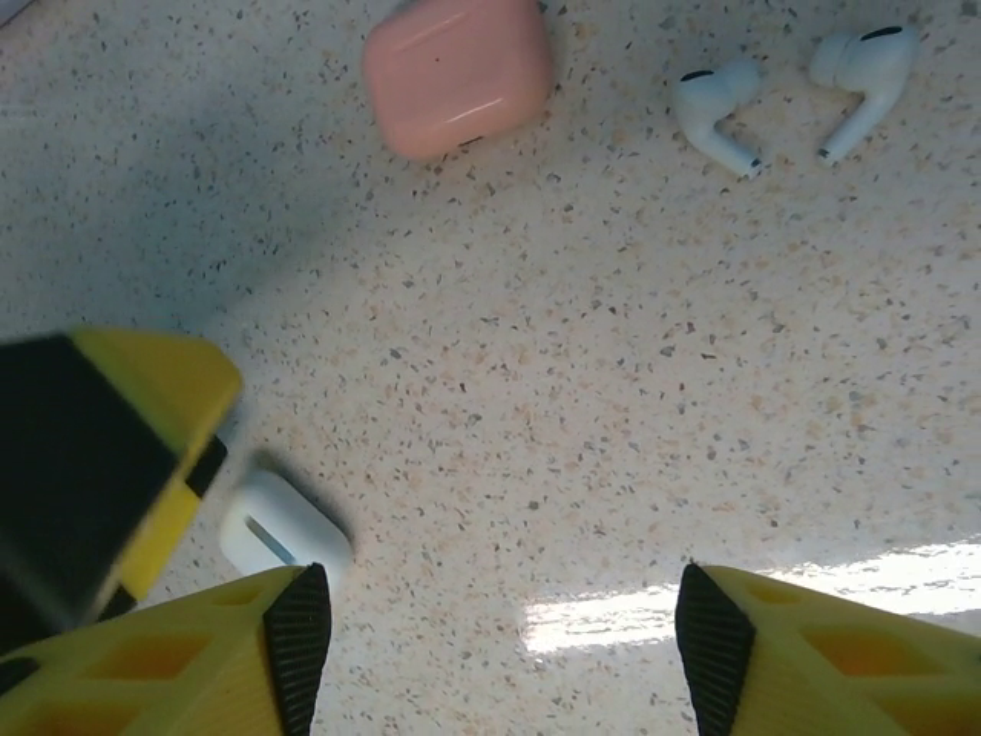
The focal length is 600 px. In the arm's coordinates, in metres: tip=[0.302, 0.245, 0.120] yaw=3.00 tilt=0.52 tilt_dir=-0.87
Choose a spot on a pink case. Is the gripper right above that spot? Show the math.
Pink case: at (457, 69)
Where the gripper would land: (633, 441)
Gap right in the image ≈ -0.048 m
Gap up in the image ≈ 0.113 m
Image right, in the arm's axes = (cos(yaw), sin(yaw)) = (cos(3.00), sin(3.00)) = (-0.990, 0.141)
Image up, in the arm's axes = (-sin(yaw), cos(yaw)) = (-0.141, -0.990)
Move = gap right · image right + gap up · image up = -0.048 · (-0.990, 0.141) + 0.113 · (-0.141, -0.990) = (0.032, -0.119) m
Target = tip + move = (0.302, 0.245) + (0.032, -0.119) = (0.334, 0.126) m
Length of the move = √(0.032² + (-0.119)²) = 0.123 m
Lined up (within 0.02 m)? 0.123 ≥ 0.02, so no
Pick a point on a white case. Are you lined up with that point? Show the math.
White case: at (282, 535)
Where the gripper would land: (633, 441)
Gap right in the image ≈ -0.141 m
Gap up in the image ≈ -0.050 m
Image right, in the arm's axes = (cos(yaw), sin(yaw)) = (cos(3.00), sin(3.00)) = (-0.990, 0.141)
Image up, in the arm's axes = (-sin(yaw), cos(yaw)) = (-0.141, -0.990)
Move = gap right · image right + gap up · image up = -0.141 · (-0.990, 0.141) + (-0.050) · (-0.141, -0.990) = (0.147, 0.030) m
Target = tip + move = (0.302, 0.245) + (0.147, 0.030) = (0.449, 0.275) m
Length of the move = √(0.147² + 0.030²) = 0.150 m
Lined up (within 0.02 m)? 0.150 ≥ 0.02, so no
